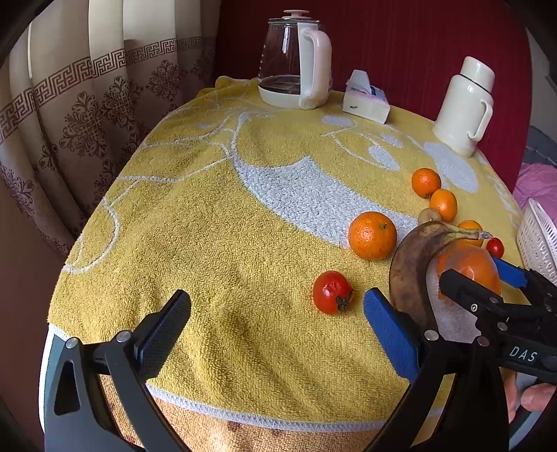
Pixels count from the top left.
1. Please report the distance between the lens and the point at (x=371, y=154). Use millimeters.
267 millimeters
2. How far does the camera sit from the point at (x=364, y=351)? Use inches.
4.5 inches
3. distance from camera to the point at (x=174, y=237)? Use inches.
6.5 inches
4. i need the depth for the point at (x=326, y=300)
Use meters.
0.124 meters
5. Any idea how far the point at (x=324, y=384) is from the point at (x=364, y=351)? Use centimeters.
3.4 centimeters
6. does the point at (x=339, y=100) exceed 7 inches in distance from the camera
yes
